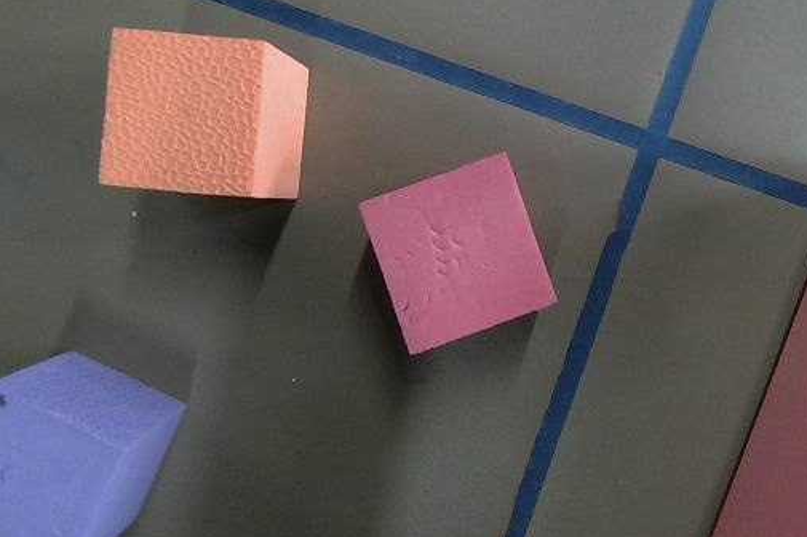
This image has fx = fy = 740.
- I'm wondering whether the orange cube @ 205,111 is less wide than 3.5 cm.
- No
